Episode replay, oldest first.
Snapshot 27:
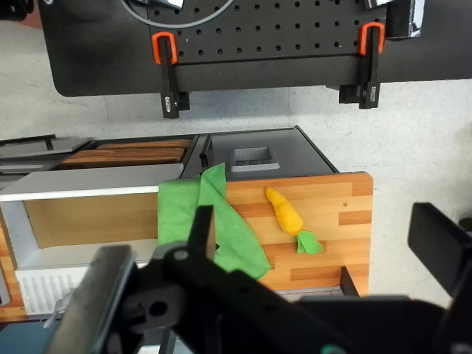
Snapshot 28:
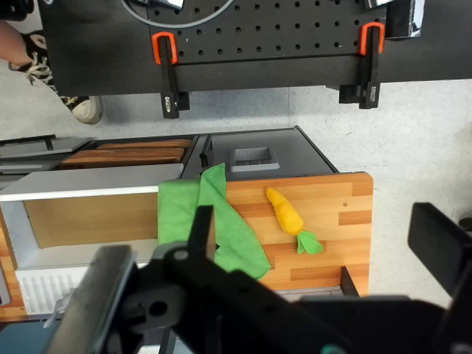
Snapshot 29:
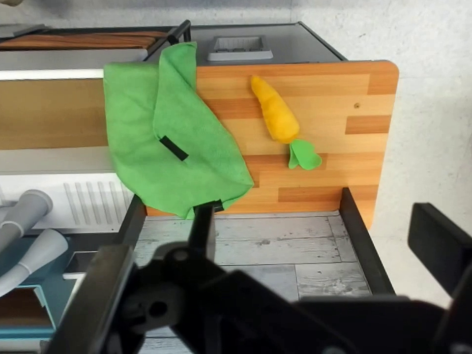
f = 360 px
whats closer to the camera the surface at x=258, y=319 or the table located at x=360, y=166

The surface at x=258, y=319

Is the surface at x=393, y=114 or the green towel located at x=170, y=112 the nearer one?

The green towel located at x=170, y=112

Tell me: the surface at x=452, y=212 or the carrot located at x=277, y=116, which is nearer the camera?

The carrot located at x=277, y=116

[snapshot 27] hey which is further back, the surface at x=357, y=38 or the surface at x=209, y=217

The surface at x=357, y=38

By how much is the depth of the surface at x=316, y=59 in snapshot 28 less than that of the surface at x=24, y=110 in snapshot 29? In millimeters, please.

154mm

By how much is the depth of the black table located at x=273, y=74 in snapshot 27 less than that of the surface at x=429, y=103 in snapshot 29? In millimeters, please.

581mm

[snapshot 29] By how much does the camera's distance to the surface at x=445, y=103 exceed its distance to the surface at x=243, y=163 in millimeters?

509mm

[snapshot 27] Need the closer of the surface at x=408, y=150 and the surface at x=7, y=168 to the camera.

The surface at x=7, y=168

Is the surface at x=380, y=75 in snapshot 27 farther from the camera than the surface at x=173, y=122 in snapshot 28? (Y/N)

N

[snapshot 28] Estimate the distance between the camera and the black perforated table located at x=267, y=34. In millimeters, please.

475mm

